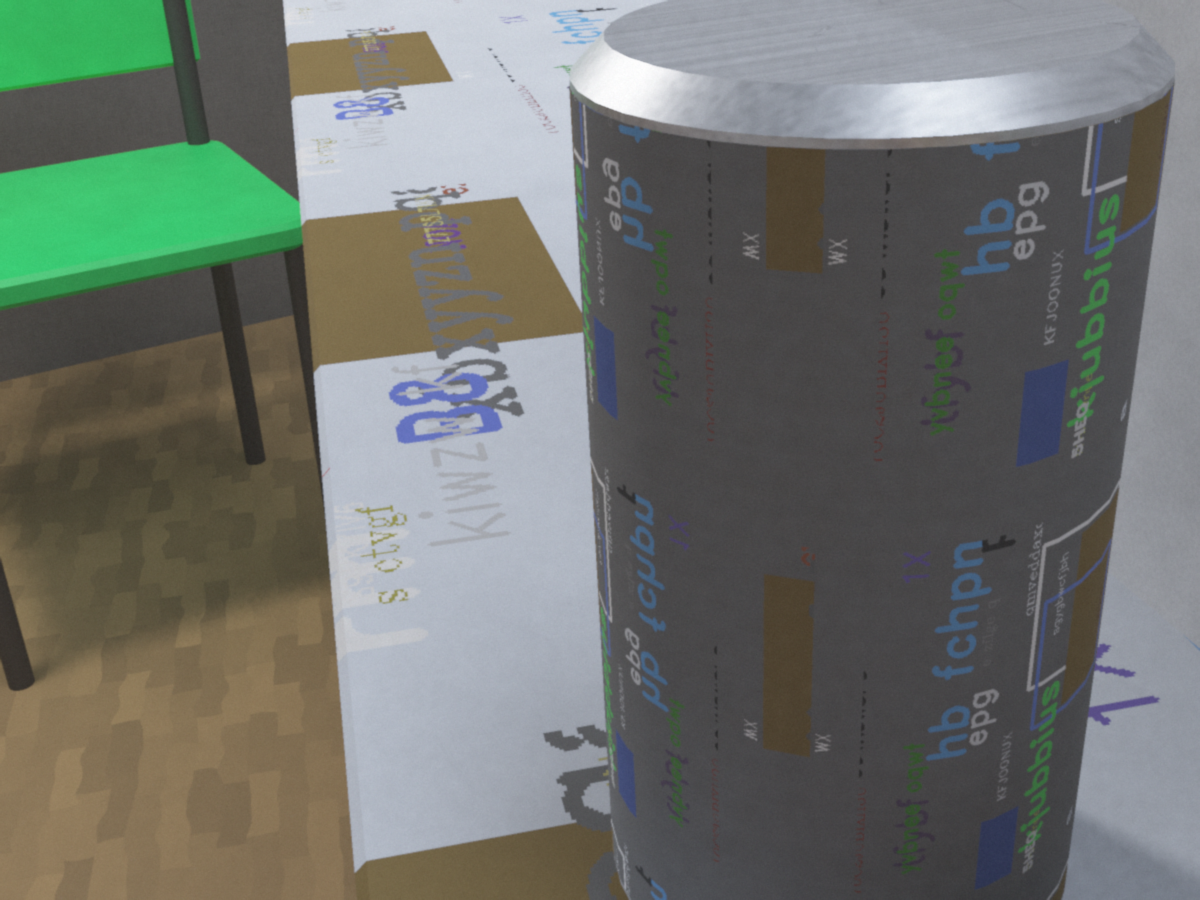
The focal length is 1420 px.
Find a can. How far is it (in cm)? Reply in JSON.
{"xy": [858, 429], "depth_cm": 14.5}
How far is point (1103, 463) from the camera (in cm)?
15.9
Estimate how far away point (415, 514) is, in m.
0.313
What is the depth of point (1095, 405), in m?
0.153
